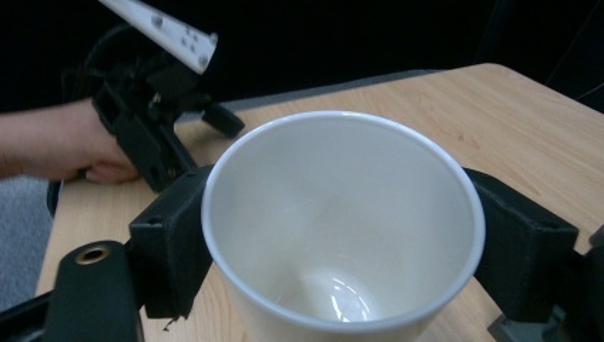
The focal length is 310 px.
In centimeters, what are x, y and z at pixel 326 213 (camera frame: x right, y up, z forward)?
(1.0, -1.7, 12.2)

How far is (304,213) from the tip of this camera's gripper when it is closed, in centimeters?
1.5

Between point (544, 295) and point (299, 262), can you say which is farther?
point (299, 262)

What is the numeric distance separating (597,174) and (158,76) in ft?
1.327

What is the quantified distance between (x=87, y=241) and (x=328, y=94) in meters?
0.308

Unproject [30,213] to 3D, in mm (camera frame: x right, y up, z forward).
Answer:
(-933, -146, 1058)

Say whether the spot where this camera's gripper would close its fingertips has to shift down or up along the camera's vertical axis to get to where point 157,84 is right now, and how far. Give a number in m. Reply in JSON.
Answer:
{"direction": "up", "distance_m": 0.067}

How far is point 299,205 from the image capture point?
0.117 m

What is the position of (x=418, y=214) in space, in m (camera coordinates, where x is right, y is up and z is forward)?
(0.036, -0.013, 0.095)

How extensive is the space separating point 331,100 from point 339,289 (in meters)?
0.302

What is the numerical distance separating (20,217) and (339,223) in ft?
4.405

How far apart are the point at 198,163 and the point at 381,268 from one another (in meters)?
0.238

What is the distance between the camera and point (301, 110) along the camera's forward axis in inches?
15.13

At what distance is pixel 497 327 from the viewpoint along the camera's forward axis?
18.4cm

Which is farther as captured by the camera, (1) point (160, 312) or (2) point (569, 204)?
(2) point (569, 204)

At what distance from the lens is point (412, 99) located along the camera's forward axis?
0.407 metres

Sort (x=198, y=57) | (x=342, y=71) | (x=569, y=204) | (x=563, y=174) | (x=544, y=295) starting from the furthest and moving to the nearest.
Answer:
(x=342, y=71) → (x=563, y=174) → (x=569, y=204) → (x=198, y=57) → (x=544, y=295)

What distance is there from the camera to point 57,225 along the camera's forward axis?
0.824 feet

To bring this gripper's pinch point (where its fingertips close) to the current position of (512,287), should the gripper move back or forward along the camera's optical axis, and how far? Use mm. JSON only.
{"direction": "back", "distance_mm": 42}

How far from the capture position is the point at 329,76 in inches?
43.04

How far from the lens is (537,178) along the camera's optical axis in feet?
0.972

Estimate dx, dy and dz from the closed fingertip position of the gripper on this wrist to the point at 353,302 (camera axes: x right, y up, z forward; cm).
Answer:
(1.3, -5.0, 1.9)

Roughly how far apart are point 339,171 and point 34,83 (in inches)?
35.59

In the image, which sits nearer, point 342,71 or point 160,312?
point 160,312

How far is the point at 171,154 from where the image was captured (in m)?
0.227

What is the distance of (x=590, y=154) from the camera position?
32.4 centimetres

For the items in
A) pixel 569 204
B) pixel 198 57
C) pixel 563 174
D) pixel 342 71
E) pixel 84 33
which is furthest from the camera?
pixel 342 71
